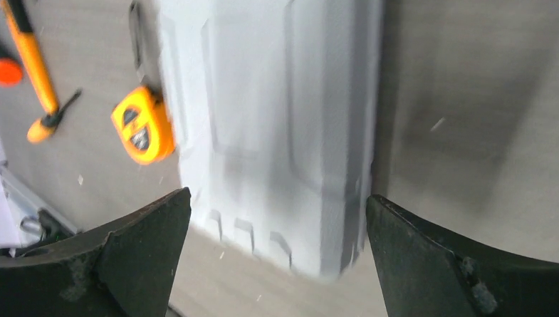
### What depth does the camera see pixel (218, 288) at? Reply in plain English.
Relative to the camera, pixel (218, 288) sits at a depth of 29.8 centimeters.

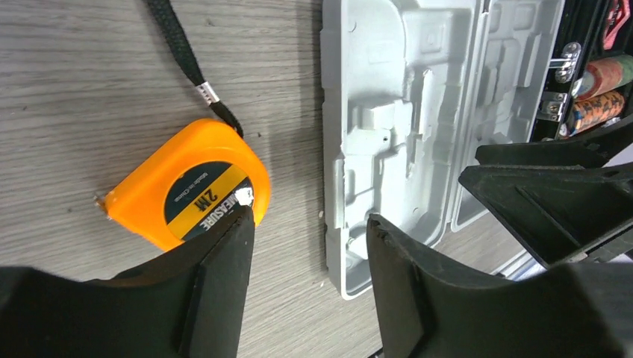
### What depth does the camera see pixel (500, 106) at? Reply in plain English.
Relative to the camera, pixel (500, 106) sits at a depth of 30.3 centimeters.

